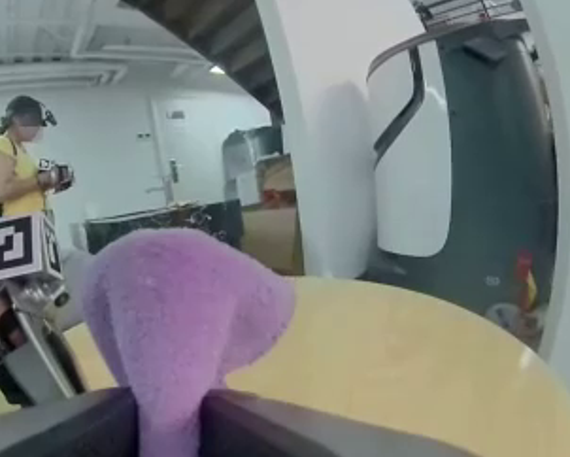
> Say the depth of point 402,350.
~0.29 m
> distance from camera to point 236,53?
~2.42 m
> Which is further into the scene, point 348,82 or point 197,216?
Point 348,82
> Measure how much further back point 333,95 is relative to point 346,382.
~0.97 m
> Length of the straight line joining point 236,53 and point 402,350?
~2.77 m
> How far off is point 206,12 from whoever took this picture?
~2.04 m
